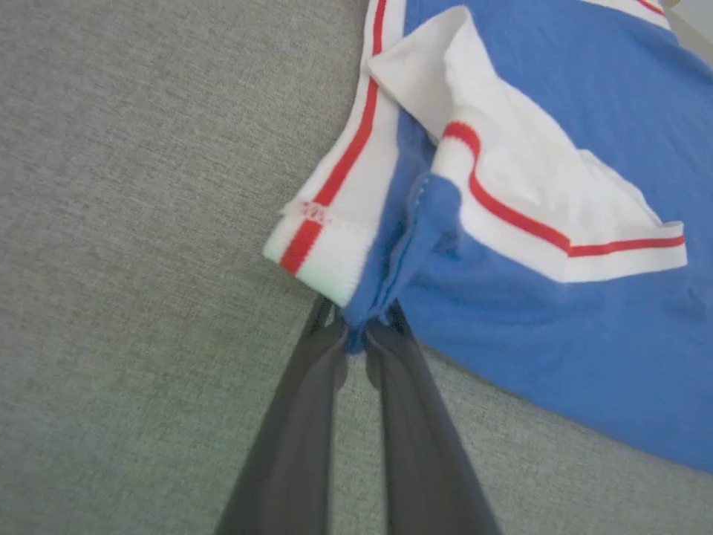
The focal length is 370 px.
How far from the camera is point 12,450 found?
0.335ft

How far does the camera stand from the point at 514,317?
0.139 meters

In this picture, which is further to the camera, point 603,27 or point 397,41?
point 603,27

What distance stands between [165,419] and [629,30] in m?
0.321

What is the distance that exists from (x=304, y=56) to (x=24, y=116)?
0.102m

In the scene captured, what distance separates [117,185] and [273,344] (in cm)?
7.5

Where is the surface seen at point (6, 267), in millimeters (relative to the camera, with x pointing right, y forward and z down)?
(-109, 105, 0)

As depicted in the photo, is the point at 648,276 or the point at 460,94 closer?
the point at 460,94

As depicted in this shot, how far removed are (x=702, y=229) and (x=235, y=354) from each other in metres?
0.252

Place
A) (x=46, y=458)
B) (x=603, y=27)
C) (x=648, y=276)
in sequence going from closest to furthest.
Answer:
(x=46, y=458)
(x=648, y=276)
(x=603, y=27)

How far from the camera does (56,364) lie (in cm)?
10.7

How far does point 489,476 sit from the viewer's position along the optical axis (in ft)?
0.458

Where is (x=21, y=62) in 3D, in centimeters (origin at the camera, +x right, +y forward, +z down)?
(-11.5, 11.2, -7.0)

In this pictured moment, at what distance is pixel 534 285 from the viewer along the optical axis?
0.126 meters

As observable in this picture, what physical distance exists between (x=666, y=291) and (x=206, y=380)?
20.5 cm

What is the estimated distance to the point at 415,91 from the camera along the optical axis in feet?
0.449

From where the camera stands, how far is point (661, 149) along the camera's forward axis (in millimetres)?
207

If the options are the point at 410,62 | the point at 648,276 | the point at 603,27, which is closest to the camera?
the point at 410,62

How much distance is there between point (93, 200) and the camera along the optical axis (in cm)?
11.4

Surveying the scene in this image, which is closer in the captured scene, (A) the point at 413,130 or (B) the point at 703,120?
(A) the point at 413,130

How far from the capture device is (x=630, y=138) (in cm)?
20.0

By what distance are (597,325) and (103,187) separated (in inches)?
7.79

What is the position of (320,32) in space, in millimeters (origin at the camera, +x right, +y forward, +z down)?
(-15, 148, -99)
